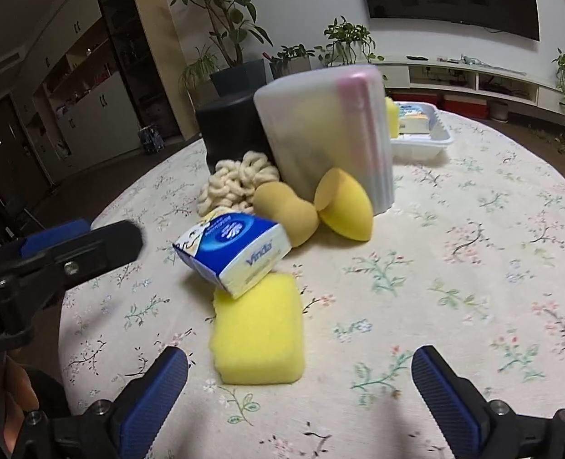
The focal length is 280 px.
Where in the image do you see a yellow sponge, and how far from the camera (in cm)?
(259, 331), 14.3 cm

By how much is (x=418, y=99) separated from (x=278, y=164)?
1.956 m

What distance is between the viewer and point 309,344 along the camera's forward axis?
0.517 feet

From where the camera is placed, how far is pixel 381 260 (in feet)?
0.646

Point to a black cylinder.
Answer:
[230, 131]

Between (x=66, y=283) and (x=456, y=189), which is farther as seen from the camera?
(x=456, y=189)

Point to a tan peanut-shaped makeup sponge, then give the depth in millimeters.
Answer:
[287, 213], 209 millimeters

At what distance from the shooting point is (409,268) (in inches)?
7.26

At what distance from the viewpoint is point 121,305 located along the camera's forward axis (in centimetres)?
22.8

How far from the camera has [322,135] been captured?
208 mm

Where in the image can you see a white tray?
(423, 140)

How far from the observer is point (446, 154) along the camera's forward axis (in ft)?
0.999

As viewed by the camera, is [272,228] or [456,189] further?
[456,189]

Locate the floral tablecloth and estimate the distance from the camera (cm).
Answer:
(457,272), 16.9 cm

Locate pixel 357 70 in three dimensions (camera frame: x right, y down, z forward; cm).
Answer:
(5.3, -12.2, 18.1)

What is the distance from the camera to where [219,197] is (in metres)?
0.233

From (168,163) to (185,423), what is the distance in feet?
1.581

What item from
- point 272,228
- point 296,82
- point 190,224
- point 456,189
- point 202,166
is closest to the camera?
point 272,228

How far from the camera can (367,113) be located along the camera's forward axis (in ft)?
0.623

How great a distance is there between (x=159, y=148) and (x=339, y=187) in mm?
2693

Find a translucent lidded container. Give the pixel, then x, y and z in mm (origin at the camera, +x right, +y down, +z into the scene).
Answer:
(329, 136), at (35, -73, 207)

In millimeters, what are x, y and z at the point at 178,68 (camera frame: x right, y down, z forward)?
(-963, -1511, 2150)

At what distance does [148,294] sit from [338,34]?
6.472 feet
